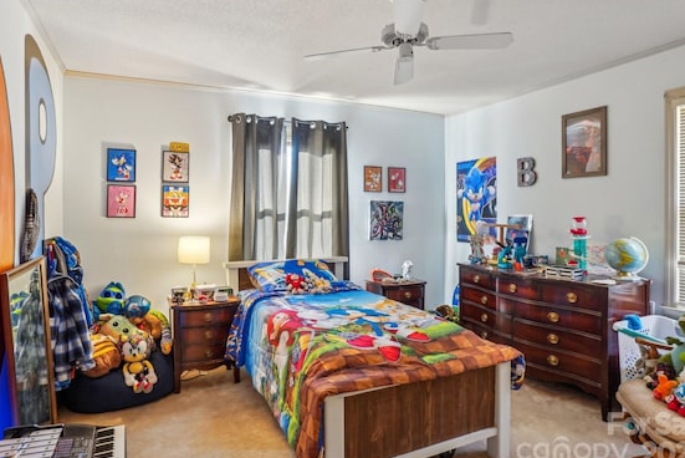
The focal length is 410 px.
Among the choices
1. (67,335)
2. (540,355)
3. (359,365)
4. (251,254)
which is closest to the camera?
(359,365)

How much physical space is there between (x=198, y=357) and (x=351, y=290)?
140cm

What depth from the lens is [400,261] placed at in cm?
487

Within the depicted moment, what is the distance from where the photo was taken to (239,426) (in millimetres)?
2702

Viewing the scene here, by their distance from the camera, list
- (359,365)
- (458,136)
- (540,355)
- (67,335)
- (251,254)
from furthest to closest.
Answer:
(458,136) > (251,254) > (540,355) > (67,335) > (359,365)

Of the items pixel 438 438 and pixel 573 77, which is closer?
pixel 438 438

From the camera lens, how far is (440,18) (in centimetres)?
248

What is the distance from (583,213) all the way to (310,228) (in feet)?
8.27

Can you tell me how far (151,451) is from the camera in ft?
7.89

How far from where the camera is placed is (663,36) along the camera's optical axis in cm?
276

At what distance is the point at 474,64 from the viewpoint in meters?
3.25

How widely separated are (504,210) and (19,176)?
4047 millimetres

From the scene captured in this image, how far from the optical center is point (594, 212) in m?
3.45

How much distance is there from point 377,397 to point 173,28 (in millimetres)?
2551

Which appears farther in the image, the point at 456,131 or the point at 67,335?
the point at 456,131

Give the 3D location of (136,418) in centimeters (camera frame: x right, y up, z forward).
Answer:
(-141, -129, 280)

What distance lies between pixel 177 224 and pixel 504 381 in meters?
2.99

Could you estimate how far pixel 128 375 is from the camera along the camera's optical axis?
9.65ft

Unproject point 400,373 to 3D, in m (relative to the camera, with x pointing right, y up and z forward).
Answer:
(0.29, -0.72, 2.06)

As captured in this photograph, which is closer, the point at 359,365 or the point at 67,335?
the point at 359,365

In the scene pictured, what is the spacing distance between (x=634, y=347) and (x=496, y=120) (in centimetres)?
257

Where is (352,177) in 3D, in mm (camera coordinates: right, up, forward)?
(109, 579, 4559)

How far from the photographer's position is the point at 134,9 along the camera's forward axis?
2.37 meters
